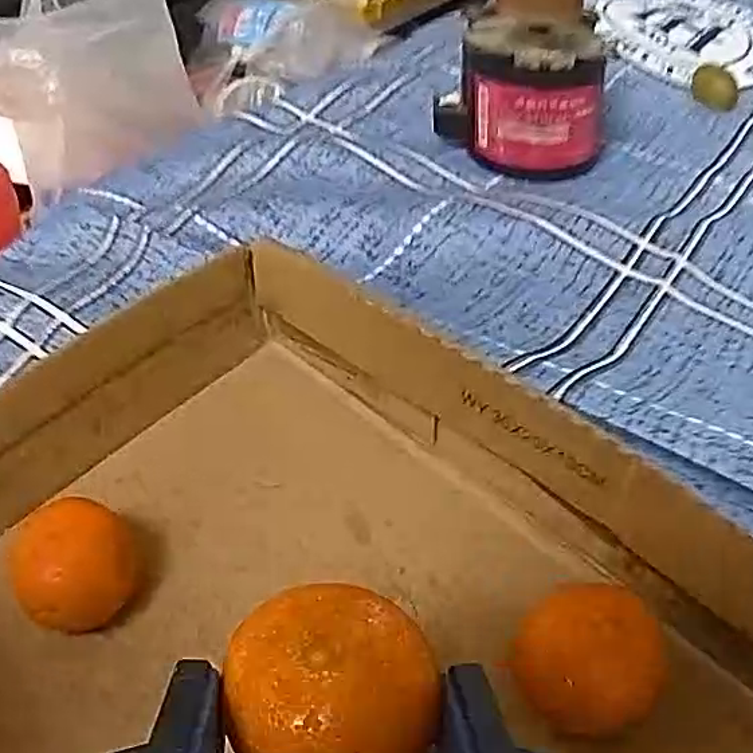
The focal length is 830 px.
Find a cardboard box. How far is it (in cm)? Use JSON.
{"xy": [277, 424], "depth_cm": 23.7}
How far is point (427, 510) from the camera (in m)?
0.213
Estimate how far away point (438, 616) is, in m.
0.193
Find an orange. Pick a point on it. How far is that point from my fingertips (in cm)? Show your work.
Where the fingertips would meet: pixel (327, 696), depth ≈ 12.9 cm
Orange: pixel (329, 679), depth ≈ 11.0 cm
Ahead = object depth − fingertip depth = 11.0 − 12.9 = -1.9 cm
Right of the fingertips ≈ 0.0 cm
Down from the fingertips ≈ -0.8 cm
Straight-line distance = √(ahead² + right² + down²) = √((-1.9)² + 0.0² + (-0.8)²) = 2.1 cm
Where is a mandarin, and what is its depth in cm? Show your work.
Pixel: (75, 559)
Edges: (62, 496), (85, 631)
Size in pixels = √((85 − 62)² + (631 − 496)²) = 137 px
Real size ≈ 3.2 cm
Depth = focal length × real size / size in pixels = 830 × 3.2 / 137 = 19.4 cm
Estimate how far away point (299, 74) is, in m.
0.827
